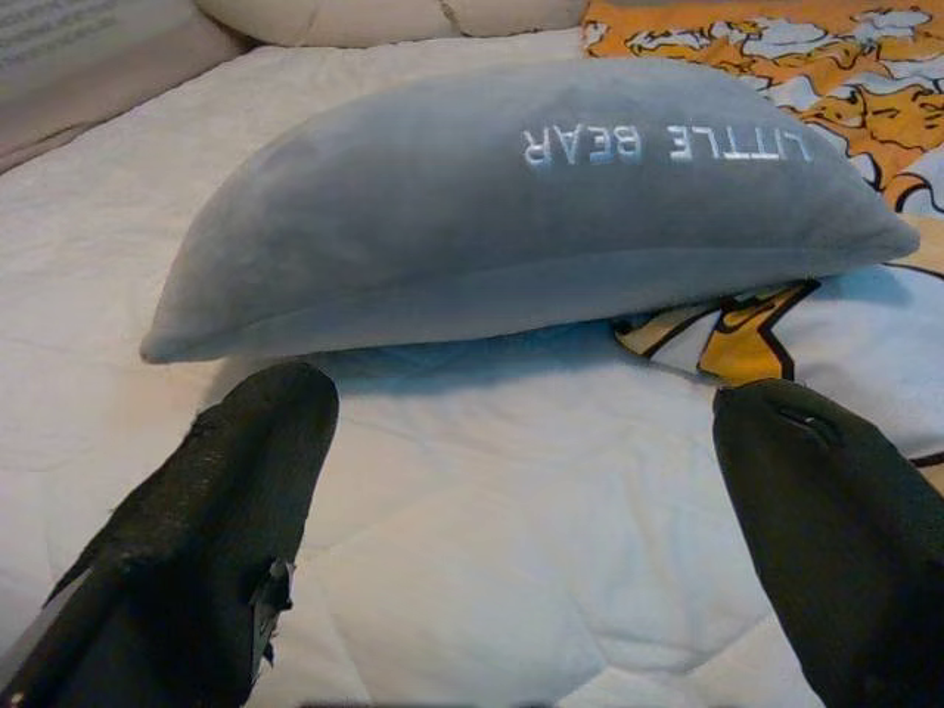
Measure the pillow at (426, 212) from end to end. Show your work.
Actual span ≈ 35.9 cm
Endpoints: (179, 252), (830, 147)
Span in pixels = sqrt((830 - 179)^2 + (252 - 147)^2) = 659 px
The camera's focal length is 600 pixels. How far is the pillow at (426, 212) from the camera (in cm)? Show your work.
Depth = focal length * actual span / span in pixels = 600 * 35.9 / 659 = 32.7 cm
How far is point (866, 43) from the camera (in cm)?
78.5
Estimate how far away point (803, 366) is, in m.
0.314
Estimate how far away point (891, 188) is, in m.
0.463
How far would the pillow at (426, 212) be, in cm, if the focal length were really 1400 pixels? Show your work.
Depth = focal length * actual span / span in pixels = 1400 * 35.9 / 659 = 76.3 cm
